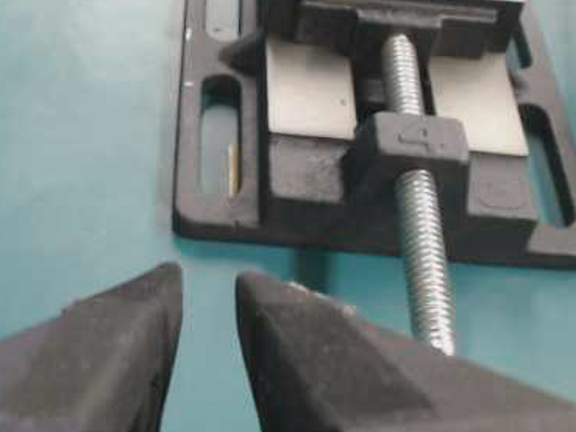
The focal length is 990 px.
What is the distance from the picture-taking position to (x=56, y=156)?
0.39 m

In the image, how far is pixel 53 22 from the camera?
0.44 m

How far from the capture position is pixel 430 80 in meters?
0.42

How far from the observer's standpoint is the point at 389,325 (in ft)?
1.23

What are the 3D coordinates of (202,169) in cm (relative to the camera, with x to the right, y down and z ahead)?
(-3.5, -1.9, 40.7)

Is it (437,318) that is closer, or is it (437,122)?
(437,318)

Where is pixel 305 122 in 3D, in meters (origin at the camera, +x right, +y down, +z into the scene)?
(0.007, -0.037, 0.392)

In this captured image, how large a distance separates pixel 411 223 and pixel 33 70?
182 mm

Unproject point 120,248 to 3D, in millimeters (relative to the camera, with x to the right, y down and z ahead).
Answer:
(-63, 12, 370)

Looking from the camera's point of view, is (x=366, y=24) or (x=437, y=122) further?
(x=366, y=24)

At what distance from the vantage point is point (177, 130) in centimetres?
41.5

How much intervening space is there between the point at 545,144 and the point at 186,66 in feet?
0.53

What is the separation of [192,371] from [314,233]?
74 millimetres

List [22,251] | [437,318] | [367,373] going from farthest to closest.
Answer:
[22,251] > [437,318] > [367,373]

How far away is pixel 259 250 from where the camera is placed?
1.262ft

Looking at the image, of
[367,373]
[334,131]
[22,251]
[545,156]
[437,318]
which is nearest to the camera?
[367,373]

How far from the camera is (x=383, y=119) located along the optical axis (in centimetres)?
36.0

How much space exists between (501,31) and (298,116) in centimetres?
9.7

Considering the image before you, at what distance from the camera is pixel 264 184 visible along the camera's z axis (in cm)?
37.8

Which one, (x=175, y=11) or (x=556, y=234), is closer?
(x=556, y=234)

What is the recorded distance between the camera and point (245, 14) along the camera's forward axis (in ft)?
1.53

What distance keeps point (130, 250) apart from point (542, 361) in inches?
6.21
